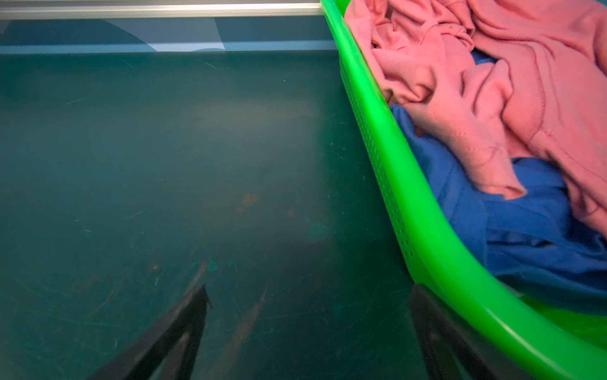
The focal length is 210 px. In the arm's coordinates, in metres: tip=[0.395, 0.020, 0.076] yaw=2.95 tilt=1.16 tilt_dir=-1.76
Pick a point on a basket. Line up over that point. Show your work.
Basket: pixel (555, 342)
Going straight down, the gripper lands at: (300, 322)
Error right in the picture: about 0.077 m
Error up in the picture: about -0.017 m
Picture right, in the arm's axes = (cos(yaw), sin(yaw)) = (cos(2.95), sin(2.95)) = (-0.982, 0.190)
Picture up, in the arm's axes = (-sin(yaw), cos(yaw)) = (-0.190, -0.982)
Move = error right * picture right + error up * picture up = 0.077 * (-0.982, 0.190) + (-0.017) * (-0.190, -0.982) = (-0.072, 0.031) m
New position = tip + move = (0.395, 0.020) + (-0.072, 0.031) = (0.323, 0.051) m
Length of the move = sqrt((-0.072)^2 + 0.031^2) = 0.078 m
Lined up to begin with (within 0.02 m)? 0.078 >= 0.02, so no
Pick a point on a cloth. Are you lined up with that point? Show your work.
Cloth: pixel (523, 106)
Going straight down, the gripper lands at: (300, 322)
Error right in the picture: about 0.146 m
Error up in the picture: about 0.102 m
Picture right, in the arm's axes = (cos(yaw), sin(yaw)) = (cos(2.95), sin(2.95)) = (-0.982, 0.190)
Picture up, in the arm's axes = (-sin(yaw), cos(yaw)) = (-0.190, -0.982)
Move = error right * picture right + error up * picture up = 0.146 * (-0.982, 0.190) + 0.102 * (-0.190, -0.982) = (-0.163, -0.072) m
New position = tip + move = (0.395, 0.020) + (-0.163, -0.072) = (0.232, -0.052) m
Length of the move = sqrt((-0.163)^2 + (-0.072)^2) = 0.178 m
Lined up (within 0.02 m)? 0.178 >= 0.02, so no
